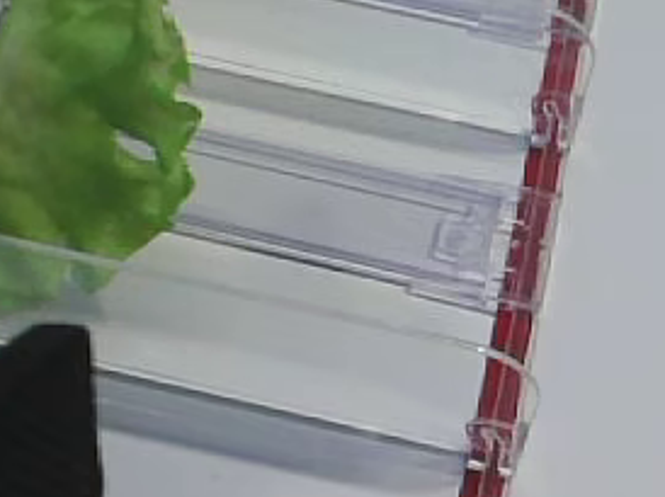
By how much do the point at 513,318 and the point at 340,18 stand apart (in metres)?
0.120

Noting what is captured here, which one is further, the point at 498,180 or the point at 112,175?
the point at 498,180

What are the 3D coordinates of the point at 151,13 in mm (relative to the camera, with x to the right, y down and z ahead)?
(-40, -53, 266)

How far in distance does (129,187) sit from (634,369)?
14.1 centimetres

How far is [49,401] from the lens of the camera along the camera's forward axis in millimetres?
109

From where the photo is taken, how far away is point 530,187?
0.349 metres

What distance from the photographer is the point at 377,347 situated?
0.319 m

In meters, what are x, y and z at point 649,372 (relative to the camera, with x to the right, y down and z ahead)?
(0.085, 0.033, 0.318)

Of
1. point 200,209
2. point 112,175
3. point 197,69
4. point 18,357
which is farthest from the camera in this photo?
point 197,69

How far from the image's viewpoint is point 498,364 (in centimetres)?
31.7

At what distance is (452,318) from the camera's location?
0.324 meters

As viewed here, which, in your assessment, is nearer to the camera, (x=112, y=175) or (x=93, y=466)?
(x=93, y=466)

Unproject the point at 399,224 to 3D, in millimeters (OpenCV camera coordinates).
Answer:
(19, -7, 341)

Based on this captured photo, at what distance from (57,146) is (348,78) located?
11.1 cm

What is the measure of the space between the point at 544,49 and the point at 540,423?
13.1 cm

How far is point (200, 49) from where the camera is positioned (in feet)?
1.226

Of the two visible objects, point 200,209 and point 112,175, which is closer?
point 112,175

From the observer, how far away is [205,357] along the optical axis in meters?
0.317

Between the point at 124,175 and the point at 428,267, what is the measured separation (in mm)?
94

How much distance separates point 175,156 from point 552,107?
0.139 m

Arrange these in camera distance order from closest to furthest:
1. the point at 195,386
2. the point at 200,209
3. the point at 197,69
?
the point at 195,386 → the point at 200,209 → the point at 197,69

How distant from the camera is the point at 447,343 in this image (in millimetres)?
315

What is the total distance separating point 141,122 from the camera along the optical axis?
27.4 cm
